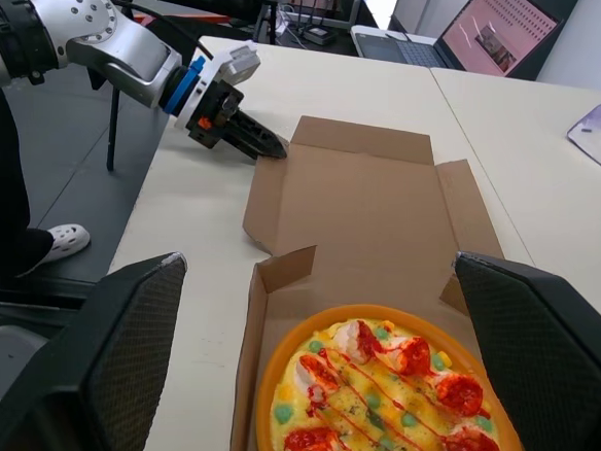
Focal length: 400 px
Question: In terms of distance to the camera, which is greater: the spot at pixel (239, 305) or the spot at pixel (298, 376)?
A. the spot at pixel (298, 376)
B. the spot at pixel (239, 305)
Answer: B.

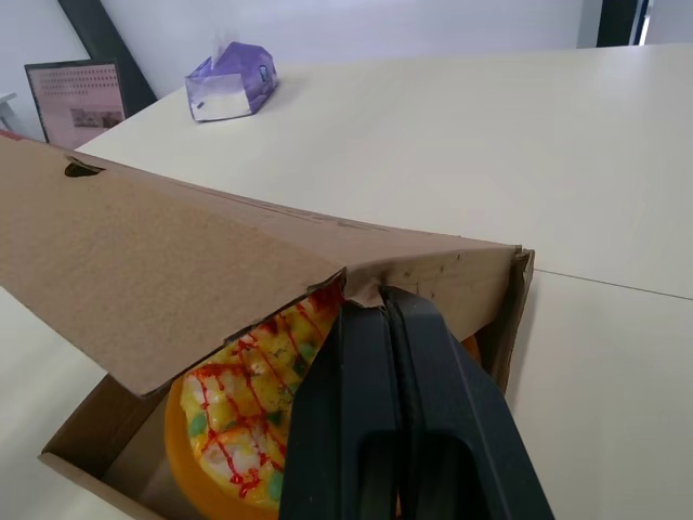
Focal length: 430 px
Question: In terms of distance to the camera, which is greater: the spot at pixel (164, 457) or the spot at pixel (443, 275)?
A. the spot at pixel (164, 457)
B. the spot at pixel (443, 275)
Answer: A.

